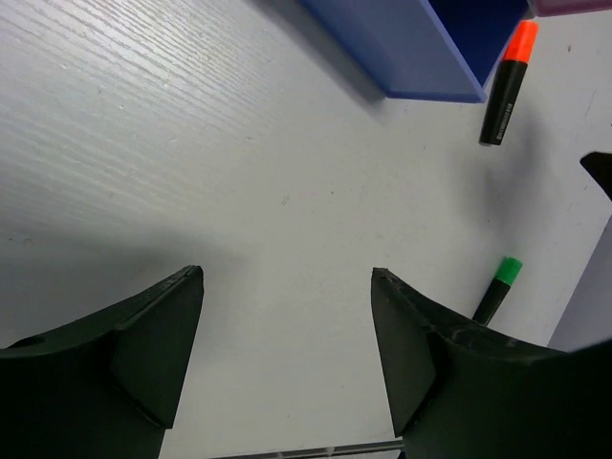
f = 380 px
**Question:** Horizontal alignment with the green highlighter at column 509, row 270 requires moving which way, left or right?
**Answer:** Right.

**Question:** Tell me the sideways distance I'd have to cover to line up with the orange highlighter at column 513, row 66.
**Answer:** Right 19.4 centimetres.

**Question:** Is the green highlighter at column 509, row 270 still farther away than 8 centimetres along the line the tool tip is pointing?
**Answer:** Yes.

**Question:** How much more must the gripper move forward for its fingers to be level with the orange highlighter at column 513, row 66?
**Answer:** Approximately 24.4 centimetres.

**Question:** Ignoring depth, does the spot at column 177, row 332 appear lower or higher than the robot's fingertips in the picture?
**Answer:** Lower.

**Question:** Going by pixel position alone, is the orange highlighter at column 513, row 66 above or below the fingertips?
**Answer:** Above.

